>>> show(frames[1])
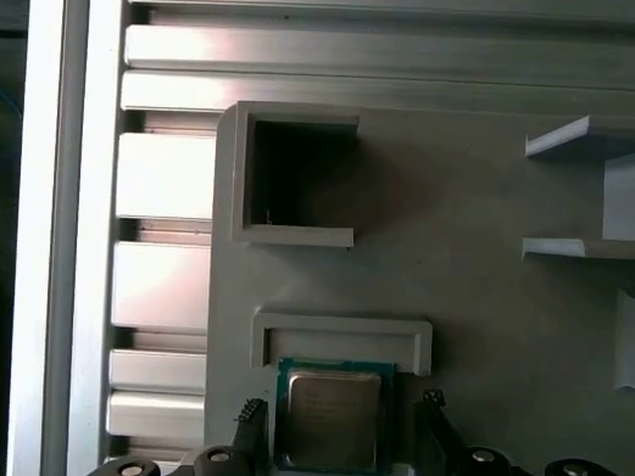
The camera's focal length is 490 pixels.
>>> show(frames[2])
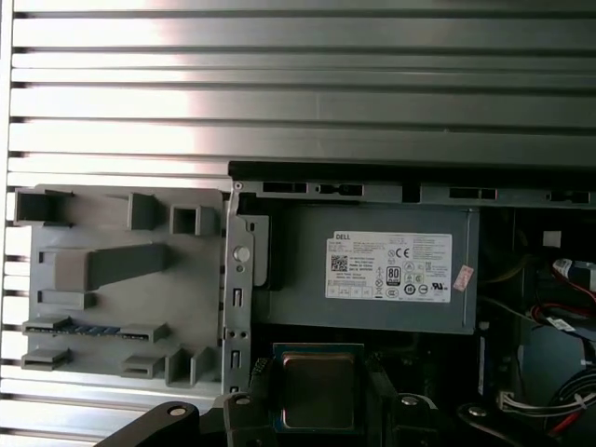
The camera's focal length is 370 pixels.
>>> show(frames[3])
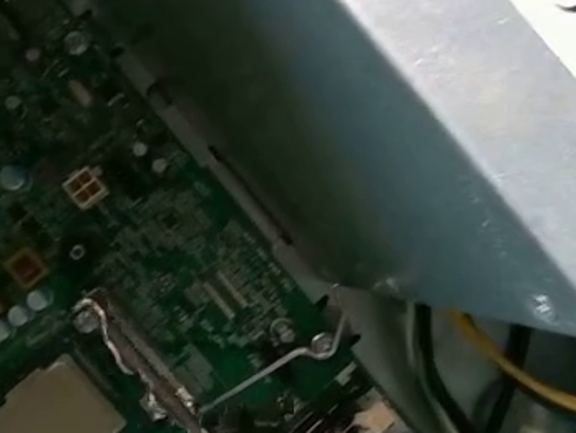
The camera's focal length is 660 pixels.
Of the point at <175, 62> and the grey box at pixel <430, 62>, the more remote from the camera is the point at <175, 62>.
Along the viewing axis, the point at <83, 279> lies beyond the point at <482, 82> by 0.122 metres.
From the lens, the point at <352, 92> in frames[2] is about 0.389 metres away.
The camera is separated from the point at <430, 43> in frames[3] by 0.089 metres.
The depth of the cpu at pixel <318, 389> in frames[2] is 0.152 metres.
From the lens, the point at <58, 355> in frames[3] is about 0.207 metres away.
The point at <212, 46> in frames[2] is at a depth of 0.402 metres.
